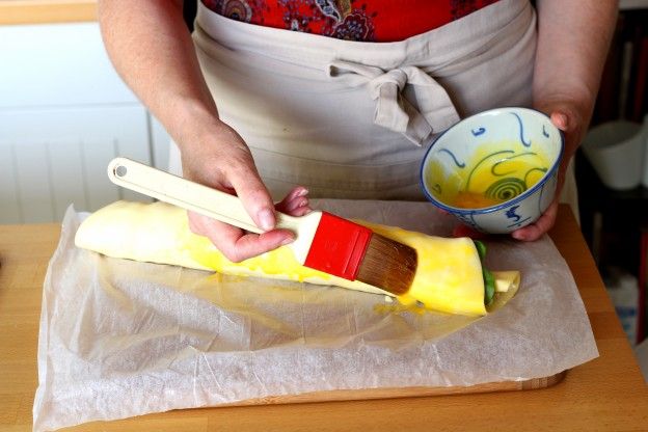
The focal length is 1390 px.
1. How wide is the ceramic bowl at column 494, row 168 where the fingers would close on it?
114mm
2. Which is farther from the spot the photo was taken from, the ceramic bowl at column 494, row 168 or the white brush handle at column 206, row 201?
the ceramic bowl
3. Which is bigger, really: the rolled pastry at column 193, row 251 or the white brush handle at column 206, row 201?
the rolled pastry
